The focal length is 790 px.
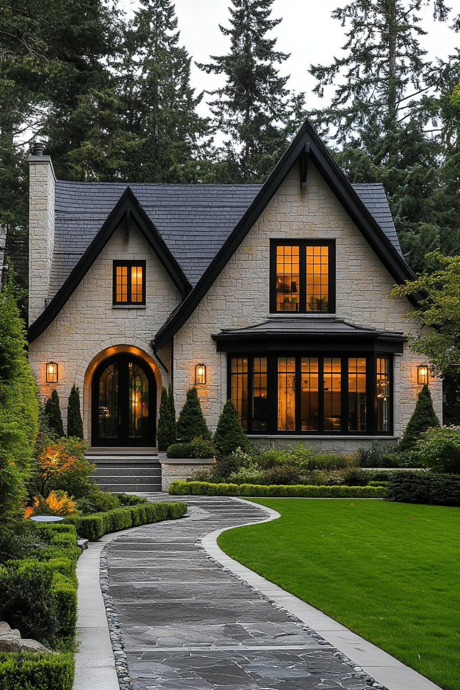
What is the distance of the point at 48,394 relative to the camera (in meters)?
23.4

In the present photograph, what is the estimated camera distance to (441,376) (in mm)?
22453

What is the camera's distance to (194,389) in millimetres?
22031

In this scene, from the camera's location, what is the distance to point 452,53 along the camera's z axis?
4272 centimetres

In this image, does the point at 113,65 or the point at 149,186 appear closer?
the point at 149,186

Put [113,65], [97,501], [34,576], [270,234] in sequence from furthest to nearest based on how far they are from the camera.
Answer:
[113,65]
[270,234]
[97,501]
[34,576]

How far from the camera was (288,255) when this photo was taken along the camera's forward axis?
2336 centimetres

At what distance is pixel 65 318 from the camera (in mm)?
23734

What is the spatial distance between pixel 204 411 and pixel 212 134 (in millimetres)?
29514

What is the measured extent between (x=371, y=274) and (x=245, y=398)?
5213 mm

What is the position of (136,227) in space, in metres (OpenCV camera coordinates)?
(-2.87, -3.59, 24.16)

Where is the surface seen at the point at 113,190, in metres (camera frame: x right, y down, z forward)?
(-3.99, -5.29, 27.08)

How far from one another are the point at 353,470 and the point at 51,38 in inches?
1116

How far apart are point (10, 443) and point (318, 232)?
1733 centimetres

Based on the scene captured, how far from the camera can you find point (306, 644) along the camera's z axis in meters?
6.25

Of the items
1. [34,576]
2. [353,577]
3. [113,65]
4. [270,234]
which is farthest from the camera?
[113,65]

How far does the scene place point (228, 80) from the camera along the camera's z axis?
48.0 metres

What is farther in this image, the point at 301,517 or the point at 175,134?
the point at 175,134

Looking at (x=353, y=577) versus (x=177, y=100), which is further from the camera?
(x=177, y=100)

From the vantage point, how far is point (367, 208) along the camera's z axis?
26219mm

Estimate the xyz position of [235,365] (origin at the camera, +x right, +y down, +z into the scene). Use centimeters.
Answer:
(17, 59, 2286)

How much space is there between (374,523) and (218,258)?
1054 cm

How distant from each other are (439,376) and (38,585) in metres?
18.3
